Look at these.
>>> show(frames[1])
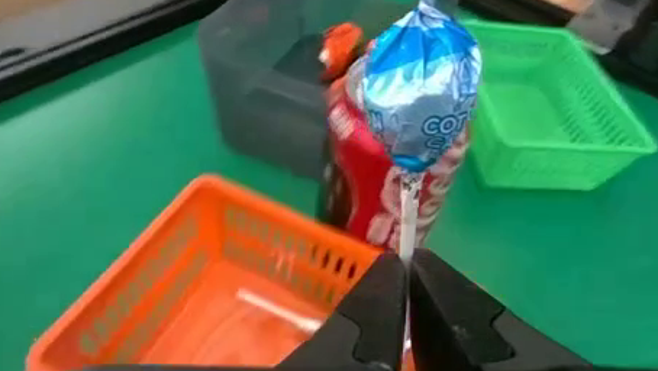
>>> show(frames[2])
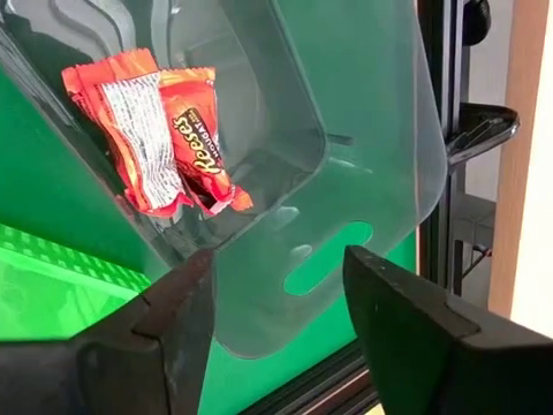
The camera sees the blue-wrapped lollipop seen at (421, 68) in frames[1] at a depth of 8.4 centimetres.
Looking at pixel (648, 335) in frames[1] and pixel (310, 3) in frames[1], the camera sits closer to pixel (648, 335) in frames[1].
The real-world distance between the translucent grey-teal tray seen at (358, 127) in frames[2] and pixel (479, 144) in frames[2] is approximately 12.7 centimetres.
